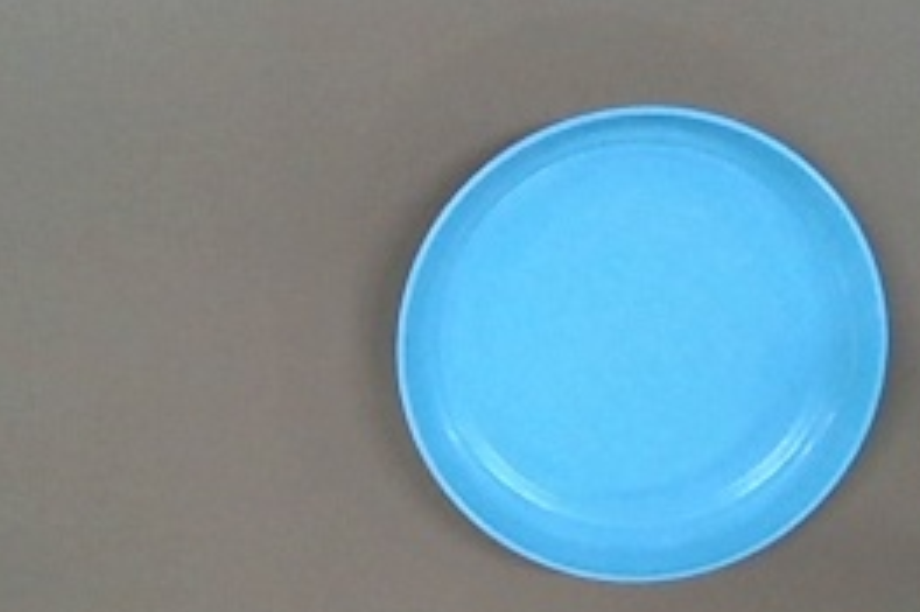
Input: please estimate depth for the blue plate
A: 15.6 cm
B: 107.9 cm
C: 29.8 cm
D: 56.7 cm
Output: D: 56.7 cm
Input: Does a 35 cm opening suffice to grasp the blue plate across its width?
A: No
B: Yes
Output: B: Yes
